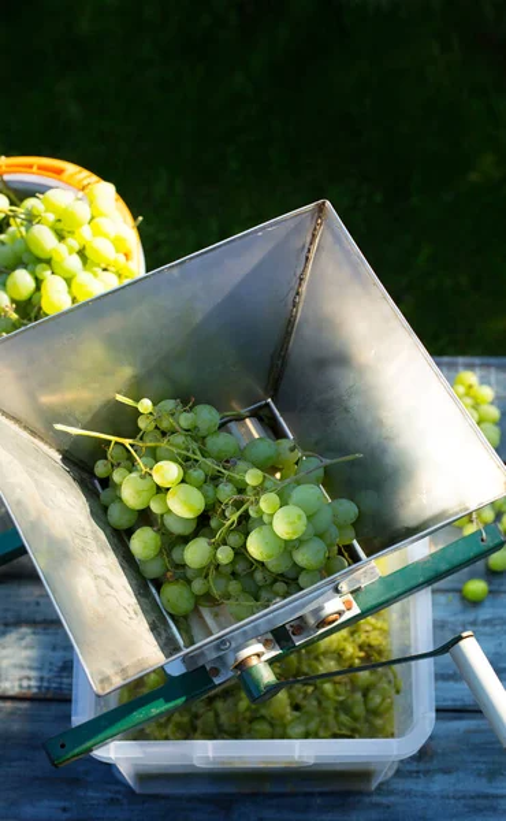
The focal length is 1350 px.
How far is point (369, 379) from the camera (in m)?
1.098
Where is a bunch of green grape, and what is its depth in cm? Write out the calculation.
Location: (222, 511)
Edge pixels: (58, 426), (342, 568)
Apparent span = √((342 - 58)² + (568 - 426)²) = 318 px
Physical span ≈ 25.6 cm
Distance = focal length × physical span / apparent span = 1350 × 25.6 / 318 = 108.7 cm
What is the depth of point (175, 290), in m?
1.080
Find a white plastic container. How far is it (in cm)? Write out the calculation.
Location: (286, 753)
Edge pixels: (122, 777), (431, 687)
Apparent span = √((431 - 122)² + (777 - 687)²) = 322 px
Physical span ≈ 28.8 cm
Distance = focal length × physical span / apparent span = 1350 × 28.8 / 322 = 120.7 cm
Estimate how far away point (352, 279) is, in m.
1.080
